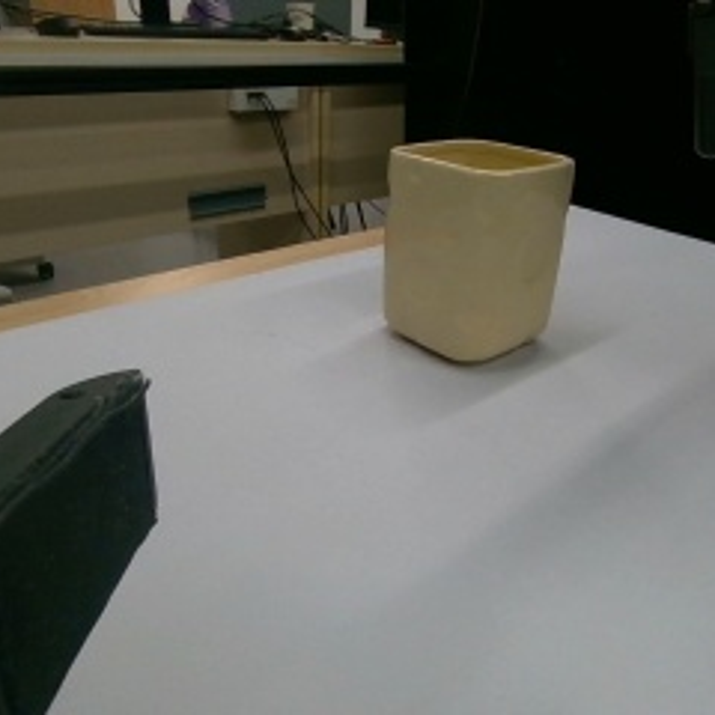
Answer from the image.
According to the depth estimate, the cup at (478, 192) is 32 centimetres from the camera.
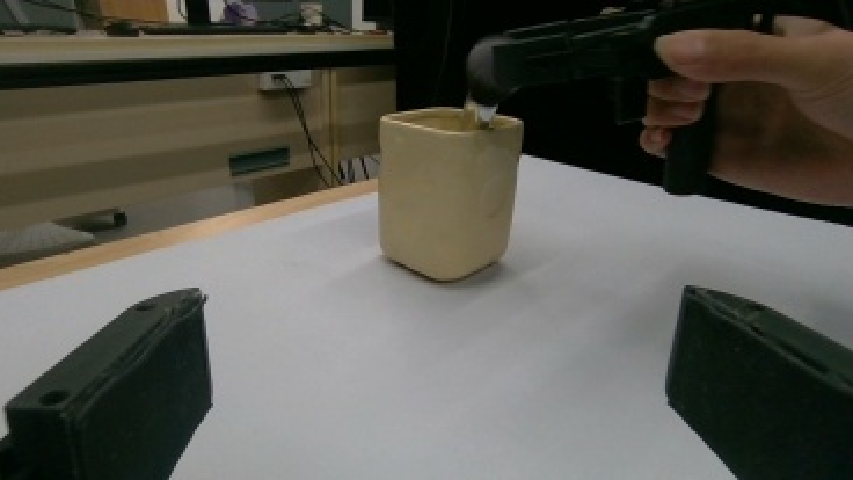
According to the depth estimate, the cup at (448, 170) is 32 centimetres from the camera.
